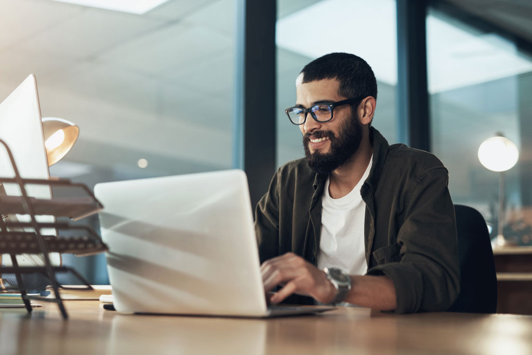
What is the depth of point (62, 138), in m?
1.39
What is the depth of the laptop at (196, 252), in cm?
79.3
